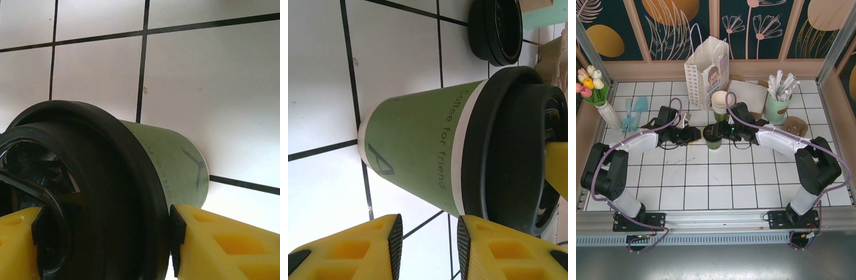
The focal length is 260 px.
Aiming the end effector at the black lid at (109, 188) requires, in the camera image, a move up.
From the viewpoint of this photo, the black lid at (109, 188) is 7.8 cm away.
